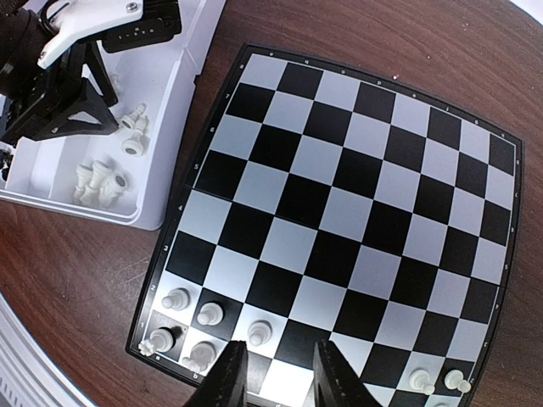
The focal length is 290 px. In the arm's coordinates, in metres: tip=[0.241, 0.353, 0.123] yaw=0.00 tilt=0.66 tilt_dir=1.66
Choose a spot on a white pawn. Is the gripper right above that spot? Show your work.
White pawn: at (161, 339)
Going straight down, the gripper lands at: (290, 315)
Gap right in the image ~ -0.090 m
Gap up in the image ~ -0.020 m
Image right, in the arm's axes = (cos(yaw), sin(yaw)) = (cos(0.00), sin(0.00)) = (1.000, 0.000)
Image up, in the arm's axes = (-sin(yaw), cos(yaw)) = (0.000, 1.000)
Move = gap right * image right + gap up * image up = -0.090 * (1.000, 0.000) + (-0.020) * (0.000, 1.000) = (-0.090, -0.020) m
New position = tip + move = (0.241, 0.353) + (-0.090, -0.020) = (0.151, 0.333) m
Distance to move = sqrt((-0.090)**2 + (-0.020)**2) = 0.092 m
Lined up (within 0.02 m)? 0.092 >= 0.02, so no
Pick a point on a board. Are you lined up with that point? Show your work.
Board: at (344, 212)
Going straight down, the gripper lands at: (290, 315)
Gap right in the image ~ 0.039 m
Gap up in the image ~ 0.069 m
Image right, in the arm's axes = (cos(yaw), sin(yaw)) = (cos(0.00), sin(0.00)) = (1.000, 0.000)
Image up, in the arm's axes = (-sin(yaw), cos(yaw)) = (0.000, 1.000)
Move = gap right * image right + gap up * image up = 0.039 * (1.000, 0.000) + 0.069 * (0.000, 1.000) = (0.039, 0.069) m
New position = tip + move = (0.241, 0.353) + (0.039, 0.069) = (0.280, 0.422) m
Distance to move = sqrt(0.039**2 + 0.069**2) = 0.079 m
Lined up (within 0.02 m)? 0.079 >= 0.02, so no
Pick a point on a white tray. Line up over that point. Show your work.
White tray: at (157, 74)
Going straight down, the gripper lands at: (290, 315)
Gap right in the image ~ -0.122 m
Gap up in the image ~ 0.212 m
Image right, in the arm's axes = (cos(yaw), sin(yaw)) = (cos(0.00), sin(0.00)) = (1.000, 0.000)
Image up, in the arm's axes = (-sin(yaw), cos(yaw)) = (0.000, 1.000)
Move = gap right * image right + gap up * image up = -0.122 * (1.000, 0.000) + 0.212 * (0.000, 1.000) = (-0.122, 0.212) m
New position = tip + move = (0.241, 0.353) + (-0.122, 0.212) = (0.119, 0.565) m
Distance to move = sqrt((-0.122)**2 + 0.212**2) = 0.245 m
Lined up before moving (within 0.02 m)? 0.245 >= 0.02, so no
